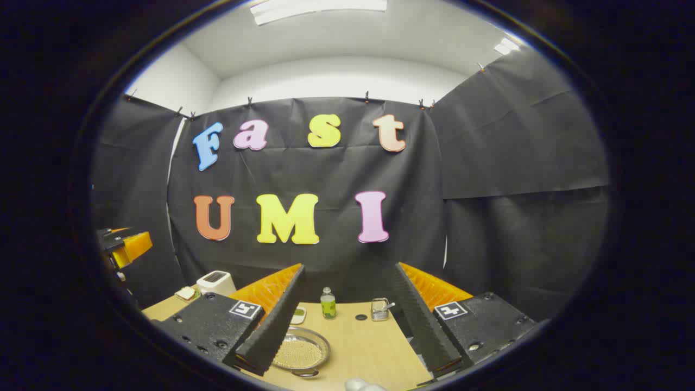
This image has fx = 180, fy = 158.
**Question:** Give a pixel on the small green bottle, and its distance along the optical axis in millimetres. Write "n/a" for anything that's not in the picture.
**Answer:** (327, 304), 565 mm

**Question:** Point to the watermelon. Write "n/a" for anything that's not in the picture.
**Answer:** n/a

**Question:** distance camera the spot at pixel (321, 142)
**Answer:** 910 mm or so.

